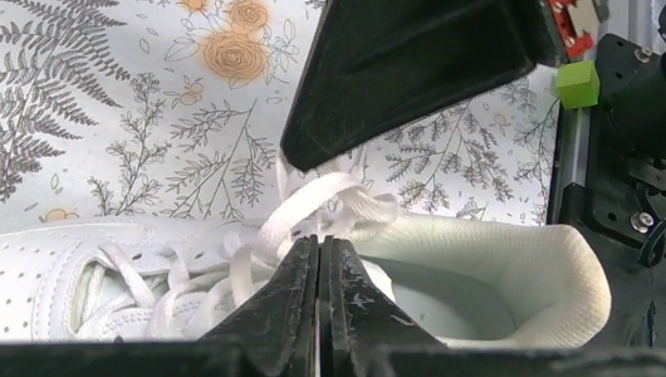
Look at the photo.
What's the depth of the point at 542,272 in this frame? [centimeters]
21.6 centimeters.
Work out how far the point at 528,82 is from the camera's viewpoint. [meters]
0.422 meters.
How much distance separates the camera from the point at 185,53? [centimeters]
35.5 centimeters.
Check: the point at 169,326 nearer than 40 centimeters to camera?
Yes.
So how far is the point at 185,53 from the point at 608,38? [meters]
0.351 meters.
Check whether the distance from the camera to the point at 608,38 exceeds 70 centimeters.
No.
